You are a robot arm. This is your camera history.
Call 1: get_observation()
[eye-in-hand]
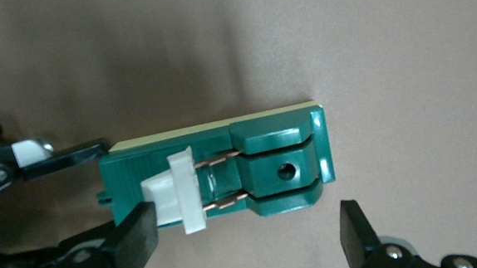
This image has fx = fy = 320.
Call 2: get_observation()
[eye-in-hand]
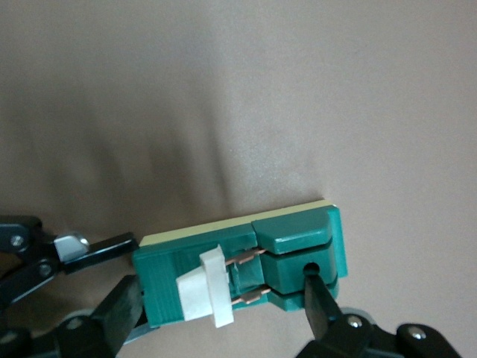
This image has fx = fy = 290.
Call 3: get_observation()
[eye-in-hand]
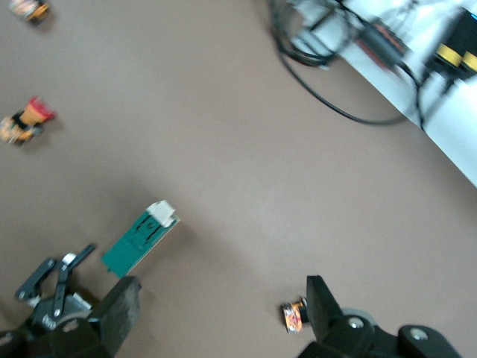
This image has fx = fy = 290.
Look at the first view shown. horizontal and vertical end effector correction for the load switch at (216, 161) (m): 0.014 to the left, then 0.029 up
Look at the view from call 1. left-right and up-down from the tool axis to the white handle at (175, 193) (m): 0.032 to the left, then 0.016 up
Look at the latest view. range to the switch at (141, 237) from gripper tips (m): 0.293
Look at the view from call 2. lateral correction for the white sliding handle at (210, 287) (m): 0.004 to the left
